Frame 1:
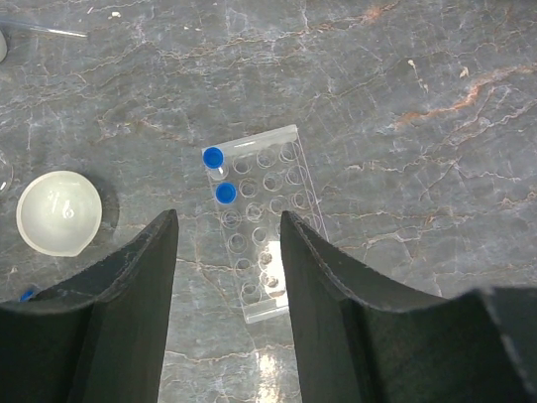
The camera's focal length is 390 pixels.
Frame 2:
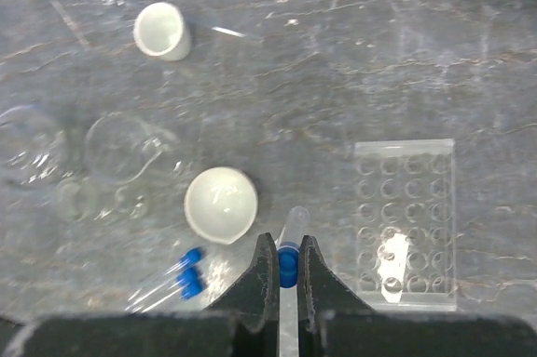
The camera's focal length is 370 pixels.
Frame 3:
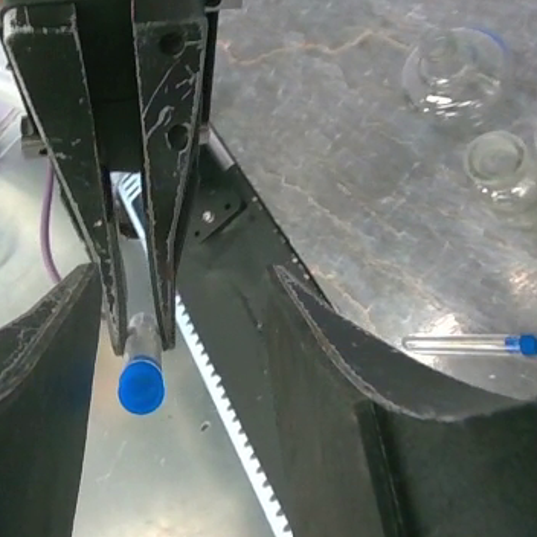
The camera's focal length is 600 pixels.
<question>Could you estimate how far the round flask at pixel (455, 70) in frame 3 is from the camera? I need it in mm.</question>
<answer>It's 472 mm away.</answer>
